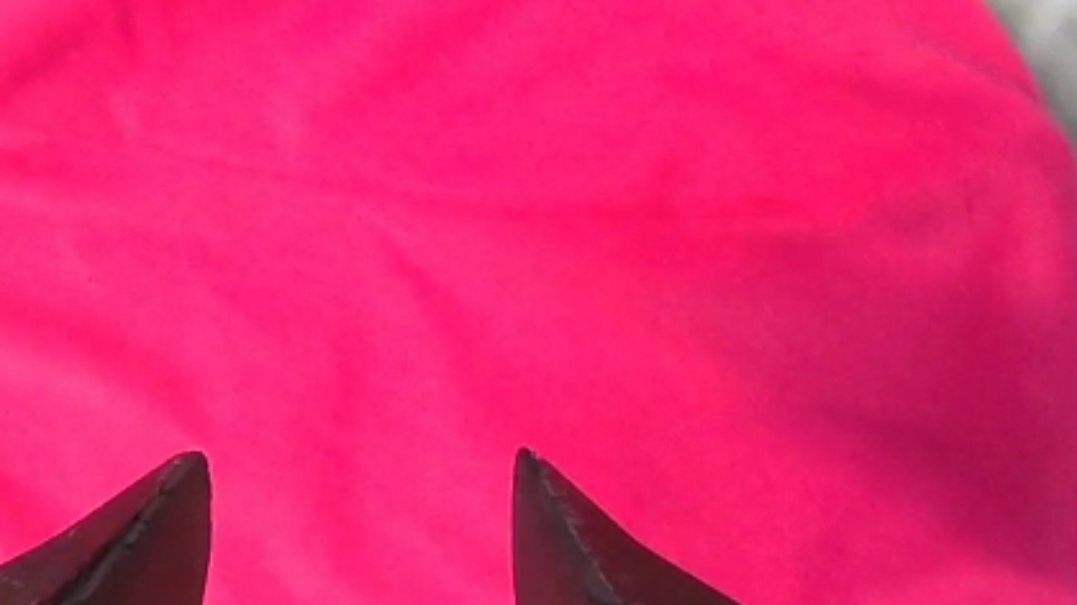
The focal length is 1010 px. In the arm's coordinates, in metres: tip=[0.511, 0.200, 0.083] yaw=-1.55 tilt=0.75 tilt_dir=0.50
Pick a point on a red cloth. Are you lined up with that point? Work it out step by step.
Red cloth: at (529, 93)
Spot straight below the gripper: (488, 380)
Gap right in the image ~ 0.008 m
Gap up in the image ~ 0.056 m
Image right, in the arm's axes = (cos(yaw), sin(yaw)) = (cos(-1.55), sin(-1.55)) = (0.021, -1.000)
Image up, in the arm's axes = (-sin(yaw), cos(yaw)) = (1.000, 0.021)
Move = gap right * image right + gap up * image up = 0.008 * (0.021, -1.000) + 0.056 * (1.000, 0.021) = (0.056, -0.007) m
Goal = tip + move = (0.511, 0.200) + (0.056, -0.007) = (0.567, 0.193) m
Length of the move = sqrt(0.056**2 + (-0.007)**2) = 0.056 m
Lined up (within 0.02 m)? 0.056 >= 0.02, so no
